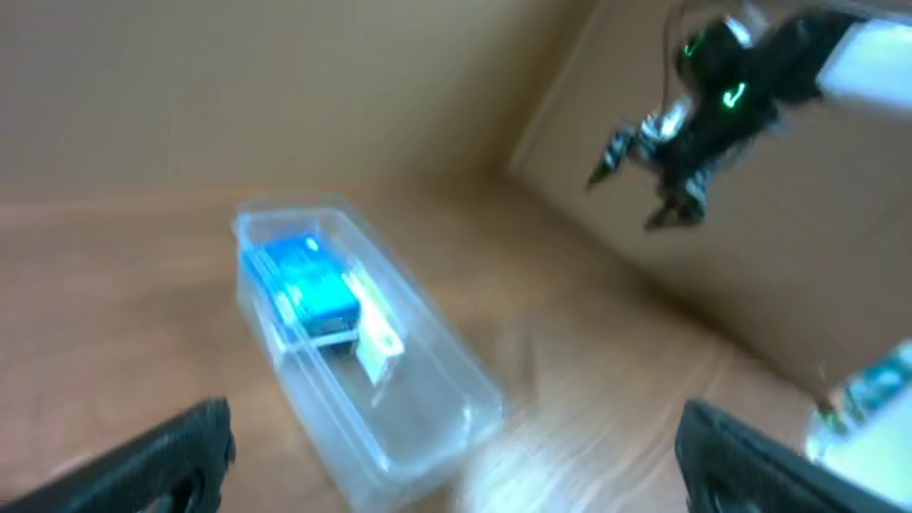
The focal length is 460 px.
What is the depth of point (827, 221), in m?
0.736
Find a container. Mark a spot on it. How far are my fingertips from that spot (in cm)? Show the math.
Where the fingertips would meet: at (453, 421), depth ≈ 9.5 cm
Container: at (394, 396), depth ≈ 47.6 cm
Ahead = object depth - fingertip depth = 47.6 - 9.5 = 38.1 cm
Right of the fingertips ≈ -6.5 cm
Down from the fingertips ≈ 10.9 cm
Distance = √(ahead² + right² + down²) = √(38.1² + (-6.5)² + 10.9²) = 40.2 cm
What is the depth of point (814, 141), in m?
0.726
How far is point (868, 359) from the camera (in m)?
0.736
